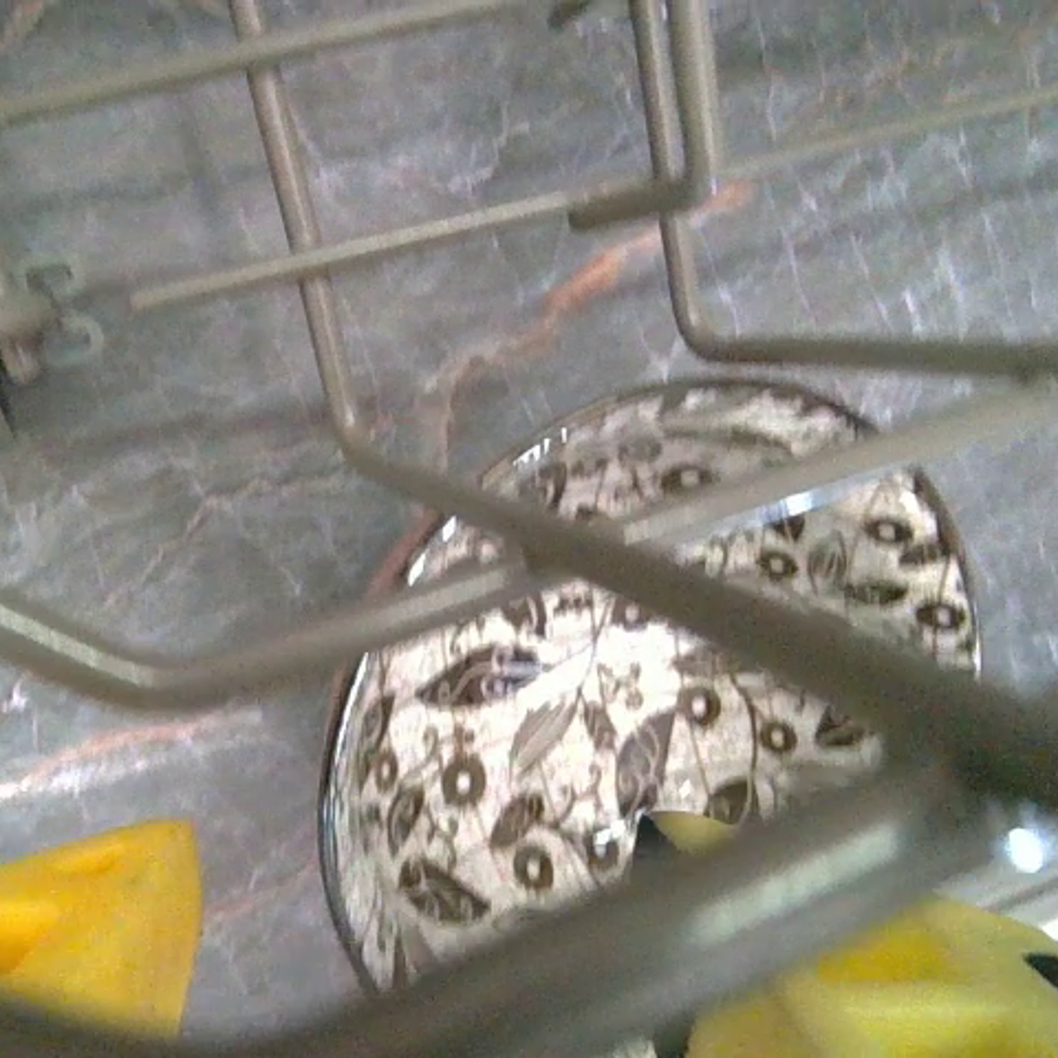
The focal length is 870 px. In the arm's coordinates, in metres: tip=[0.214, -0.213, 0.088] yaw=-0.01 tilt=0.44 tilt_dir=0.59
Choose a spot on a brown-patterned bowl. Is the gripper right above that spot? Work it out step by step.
Brown-patterned bowl: at (503, 743)
Going straight down, the gripper lands at: (347, 754)
Error right in the image ≈ 0.044 m
Error up in the image ≈ -0.027 m
Image right, in the arm's axes = (cos(yaw), sin(yaw)) = (cos(-0.01), sin(-0.01)) = (1.000, -0.010)
Image up, in the arm's axes = (-sin(yaw), cos(yaw)) = (0.010, 1.000)
Move = error right · image right + error up · image up = 0.044 · (1.000, -0.010) + (-0.027) · (0.010, 1.000) = (0.044, -0.027) m
Target = tip + move = (0.214, -0.213) + (0.044, -0.027) = (0.258, -0.240) m
Distance to move = √(0.044² + (-0.027)²) = 0.052 m
Lined up (within 0.02 m)? 0.052 ≥ 0.02, so no
